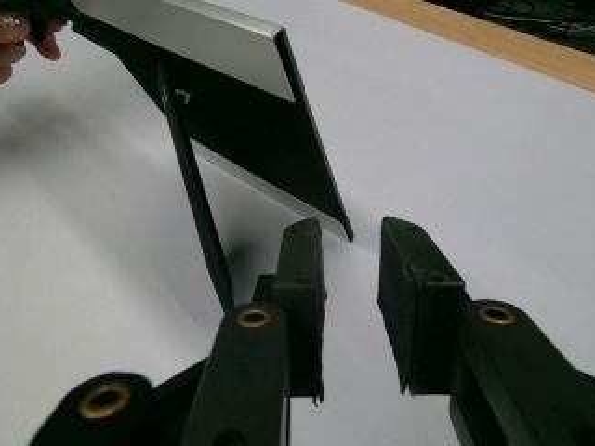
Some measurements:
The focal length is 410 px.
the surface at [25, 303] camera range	26.0 centimetres.
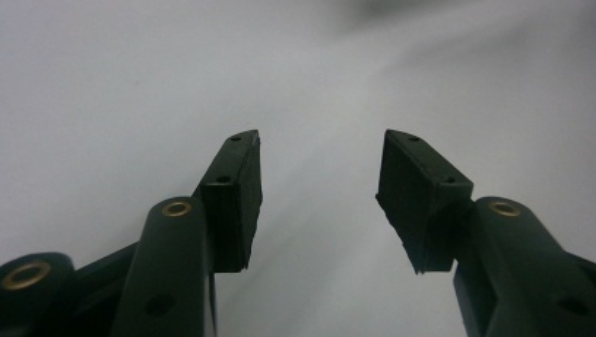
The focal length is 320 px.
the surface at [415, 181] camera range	8.4 centimetres.
